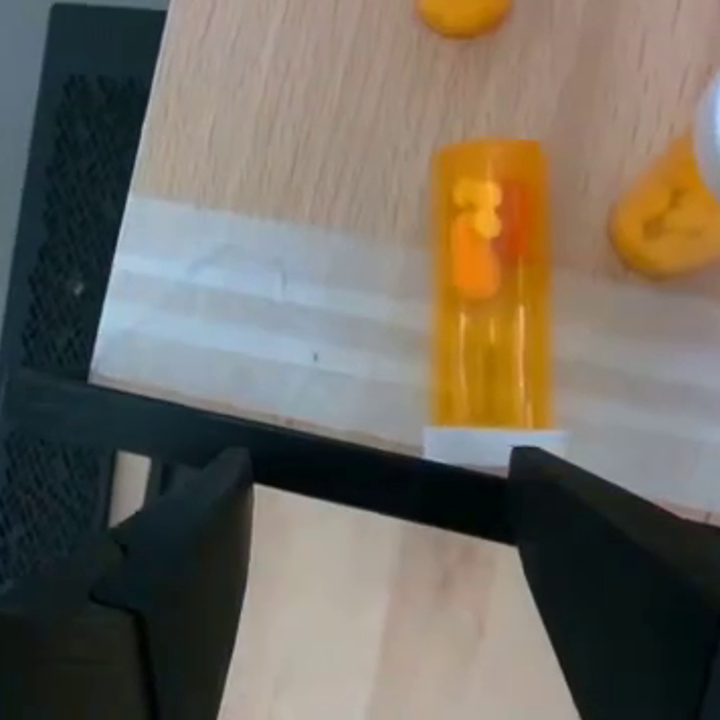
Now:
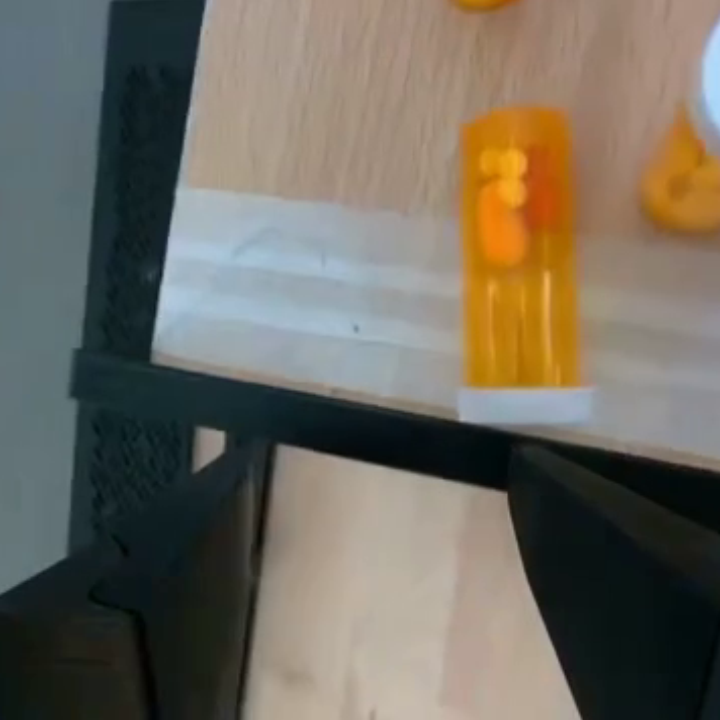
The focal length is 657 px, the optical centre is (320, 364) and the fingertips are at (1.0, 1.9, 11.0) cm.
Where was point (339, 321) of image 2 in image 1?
[297, 348]
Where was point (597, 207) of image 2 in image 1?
[569, 244]
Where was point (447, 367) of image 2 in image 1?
[413, 401]
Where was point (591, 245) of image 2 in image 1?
[563, 283]
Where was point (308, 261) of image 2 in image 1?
[268, 283]
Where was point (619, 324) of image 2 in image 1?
[589, 364]
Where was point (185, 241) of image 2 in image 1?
[135, 254]
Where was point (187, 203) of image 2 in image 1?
[138, 214]
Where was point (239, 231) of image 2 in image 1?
[195, 247]
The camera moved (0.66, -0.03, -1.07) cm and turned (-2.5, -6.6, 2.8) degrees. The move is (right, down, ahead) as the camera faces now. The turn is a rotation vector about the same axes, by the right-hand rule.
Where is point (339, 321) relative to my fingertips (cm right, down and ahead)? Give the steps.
In image 1: (297, 348)
Lens distortion: small
Corrected for the turn = (297, 348) rotated by (2.5, 6.6, -2.8) degrees = (371, 318)
Disparity in x = 371 - 339 = 32 px
Pixels from centre = 371 - 320 = 51 px
Depth = (focal length * move right - pixels from centre * move ahead) / disparity = (657 * 0.66 - 51 * (-1.07)) / 32 = (433.62 - (-54.57)) / 32 = 488.19 / 32 = 15.3 cm
Right of the camera = (x - centre x) * depth / focal length = (339 - 320) * 15.3 / 657 = 0.4 cm
Down from the camera = (y - centre y) * depth / focal length = (321 - 364) * 15.3 / 657 = -1.0 cm
From the fingertips = (right, down, depth) - fingertips = (0.4, -1.0, 15.3) - (1.0, 1.9, 11.0) = (-0.6, -2.9, 4.3) cm
Between the fingers? no
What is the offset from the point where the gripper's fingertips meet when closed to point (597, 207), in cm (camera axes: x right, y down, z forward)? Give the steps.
In image 1: (569, 244)
Lens distortion: small
Corrected for the turn = (569, 244) rotated by (2.5, 6.6, -2.8) degrees = (655, 192)
Disparity in x = 655 - 597 = 58 px
Pixels from centre = 655 - 320 = 335 px
Depth = (focal length * move right - pixels from centre * move ahead) / disparity = (657 * 0.66 - 335 * (-1.07)) / 58 = (433.62 - (-358.45)) / 58 = 792.07 / 58 = 13.7 cm
Right of the camera = (x - centre x) * depth / focal length = (597 - 320) * 13.7 / 657 = 5.8 cm
Down from the camera = (y - centre y) * depth / focal length = (207 - 364) * 13.7 / 657 = -3.3 cm
From the fingertips = (right, down, depth) - fingertips = (5.8, -3.3, 13.7) - (1.0, 1.9, 11.0) = (4.8, -5.2, 2.7) cm
Between the fingers? no
